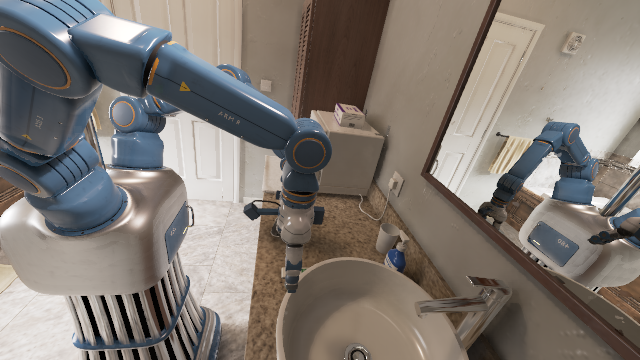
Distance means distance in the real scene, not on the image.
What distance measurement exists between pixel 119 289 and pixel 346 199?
92.0 cm

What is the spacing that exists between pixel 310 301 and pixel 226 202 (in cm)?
205.5

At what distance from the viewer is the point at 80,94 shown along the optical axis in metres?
0.280

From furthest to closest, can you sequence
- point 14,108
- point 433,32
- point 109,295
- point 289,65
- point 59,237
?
point 289,65 → point 433,32 → point 109,295 → point 59,237 → point 14,108

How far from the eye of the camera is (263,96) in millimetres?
332

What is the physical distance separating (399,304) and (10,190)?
2.983m

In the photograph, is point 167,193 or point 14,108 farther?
point 167,193

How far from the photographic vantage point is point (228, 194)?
2438 mm

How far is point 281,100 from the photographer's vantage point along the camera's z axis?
81.63 inches

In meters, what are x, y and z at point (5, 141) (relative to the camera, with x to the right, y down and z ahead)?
(-0.498, -0.061, 0.378)

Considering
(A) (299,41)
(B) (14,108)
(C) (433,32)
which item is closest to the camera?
(B) (14,108)

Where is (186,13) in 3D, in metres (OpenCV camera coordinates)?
(-0.957, -1.193, 1.710)

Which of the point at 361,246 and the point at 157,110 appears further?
the point at 361,246

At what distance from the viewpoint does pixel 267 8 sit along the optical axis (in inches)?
68.97

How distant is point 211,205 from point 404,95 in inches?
81.64

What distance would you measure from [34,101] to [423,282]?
95.8cm

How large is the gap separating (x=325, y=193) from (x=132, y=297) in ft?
2.781

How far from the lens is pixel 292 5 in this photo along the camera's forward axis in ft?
5.790

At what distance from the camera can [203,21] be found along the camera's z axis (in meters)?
1.739

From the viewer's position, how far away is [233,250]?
6.297 ft

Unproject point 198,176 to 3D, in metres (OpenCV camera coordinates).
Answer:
(-1.177, -0.034, 2.312)

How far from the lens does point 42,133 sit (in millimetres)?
353

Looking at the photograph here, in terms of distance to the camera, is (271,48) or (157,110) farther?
(271,48)
